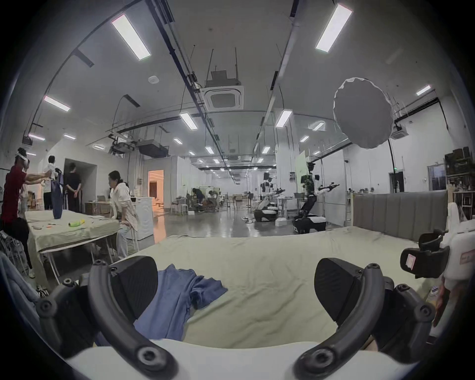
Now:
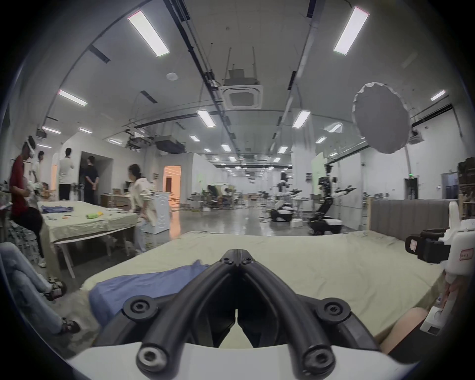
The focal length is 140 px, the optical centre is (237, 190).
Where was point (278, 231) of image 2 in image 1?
[263, 231]
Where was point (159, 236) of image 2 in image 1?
[142, 242]
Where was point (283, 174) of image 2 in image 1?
[266, 174]
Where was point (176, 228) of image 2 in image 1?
[161, 233]
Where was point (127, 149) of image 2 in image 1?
[110, 155]
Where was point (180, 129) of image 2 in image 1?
[163, 132]
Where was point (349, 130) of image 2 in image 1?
[332, 127]
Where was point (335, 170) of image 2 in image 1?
[318, 167]
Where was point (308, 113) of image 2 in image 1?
[290, 112]
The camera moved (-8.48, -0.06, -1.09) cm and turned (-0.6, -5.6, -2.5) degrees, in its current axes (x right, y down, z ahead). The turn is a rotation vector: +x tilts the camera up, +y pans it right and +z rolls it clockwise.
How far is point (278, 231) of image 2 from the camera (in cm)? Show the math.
Same point in image 1: (263, 231)
Lens distortion: small
With the camera's turn undone = (263, 231) rotated by (0.6, 5.6, 2.5) degrees = (276, 232)
Shift in x = 276 - 278 = -2 px, too small to triangulate
Estimated depth ≈ 320.1 cm
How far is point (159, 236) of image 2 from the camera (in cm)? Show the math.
Same point in image 1: (142, 242)
Lens distortion: too large to triangulate
Estimated depth ≈ 234.0 cm
